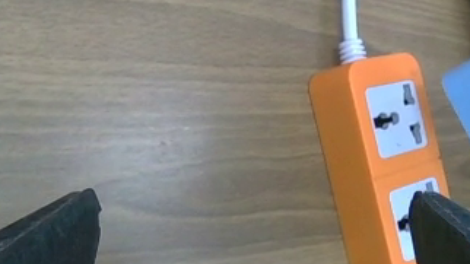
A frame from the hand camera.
With the picture turned half a revolution, where would the gripper lie relative to the orange power strip, left or right?
Answer: right
If this photo were printed on thin paper and viewed from the front, which side would the orange power strip be on, right or left?
Answer: right
